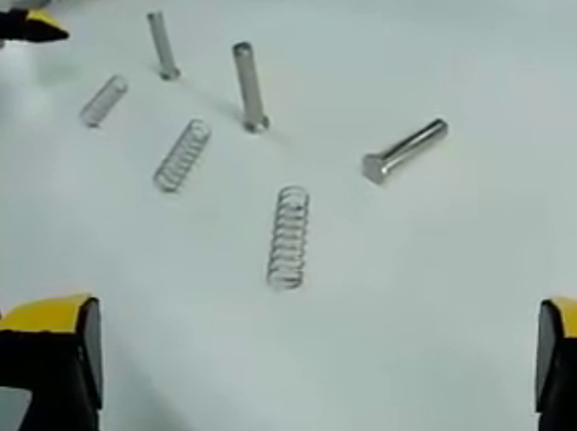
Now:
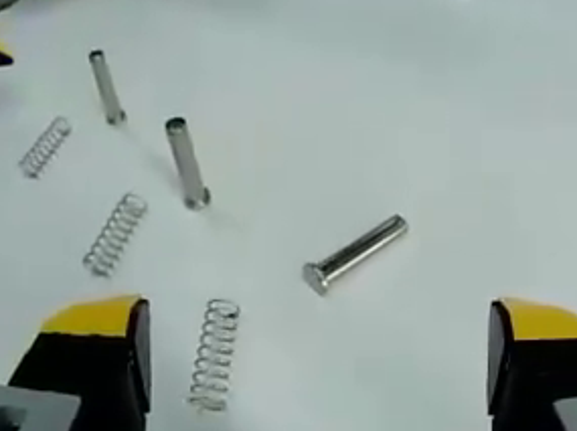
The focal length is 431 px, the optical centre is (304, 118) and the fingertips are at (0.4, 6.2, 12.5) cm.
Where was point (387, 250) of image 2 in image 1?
[433, 145]
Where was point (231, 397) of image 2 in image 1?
[306, 272]
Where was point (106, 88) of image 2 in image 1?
[162, 45]
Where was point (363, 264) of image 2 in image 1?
[413, 157]
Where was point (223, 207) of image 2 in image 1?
[281, 129]
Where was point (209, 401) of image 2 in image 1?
[286, 278]
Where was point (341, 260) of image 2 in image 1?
[395, 152]
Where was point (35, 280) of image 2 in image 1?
[103, 203]
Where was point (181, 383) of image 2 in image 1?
[259, 267]
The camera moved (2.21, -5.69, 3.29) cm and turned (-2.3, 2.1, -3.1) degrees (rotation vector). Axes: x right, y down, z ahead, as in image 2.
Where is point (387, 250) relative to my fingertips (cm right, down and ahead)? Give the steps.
In image 1: (433, 145)
Lens distortion: small
With the camera's turn undone = (433, 145) rotated by (2.3, -2.1, 3.1) degrees = (415, 134)
Disparity in y = 134 - 250 = -116 px
Pixels from centre = 134 - 118 = 16 px
Depth = (focal length * move down - pixels from centre * move ahead) / disparity = (431 * (-5.69) - 16 * 3.29) / (-116) = (-2452.39 - 52.64) / (-116) = -2505.03 / (-116) = 21.6 cm
Right of the camera ≈ 4.3 cm
Down from the camera ≈ 6.9 cm
Offset = (right, down, depth) - fingertips = (4.3, 6.9, 21.6) - (0.4, 6.2, 12.5) = (3.9, 0.7, 9.1) cm
Would closing now pinch that exact spot? no
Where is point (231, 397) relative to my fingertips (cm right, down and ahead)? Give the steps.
In image 1: (306, 272)
Lens distortion: too large to triangulate
Depth by eye ≈ 15.3 cm
Right of the camera ≈ -3.1 cm
Down from the camera ≈ 11.9 cm
Offset = (right, down, depth) - fingertips = (-3.1, 11.9, 15.3) - (0.4, 6.2, 12.5) = (-3.5, 5.7, 2.8) cm
Would closing now pinch that exact spot? no
